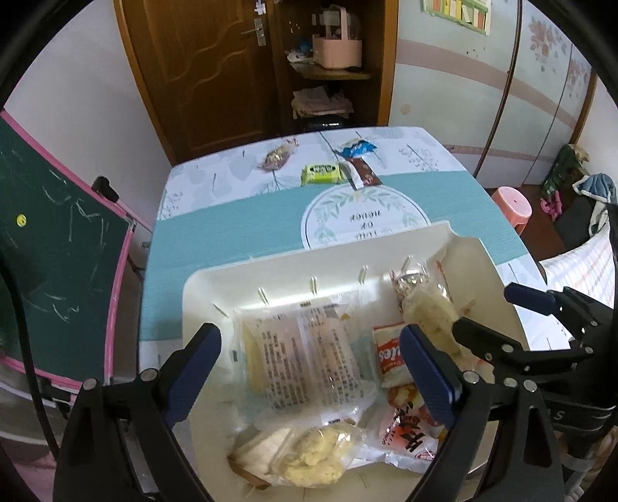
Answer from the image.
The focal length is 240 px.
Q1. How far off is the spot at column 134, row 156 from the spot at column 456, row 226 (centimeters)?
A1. 142.8 cm.

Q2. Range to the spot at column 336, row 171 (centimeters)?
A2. 37.9 cm.

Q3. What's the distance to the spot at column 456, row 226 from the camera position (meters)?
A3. 0.324 m.

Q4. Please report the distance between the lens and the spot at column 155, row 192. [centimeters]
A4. 119.1 cm.

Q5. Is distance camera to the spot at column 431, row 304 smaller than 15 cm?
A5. Nope.

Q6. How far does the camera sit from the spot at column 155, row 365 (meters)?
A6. 0.237 m.

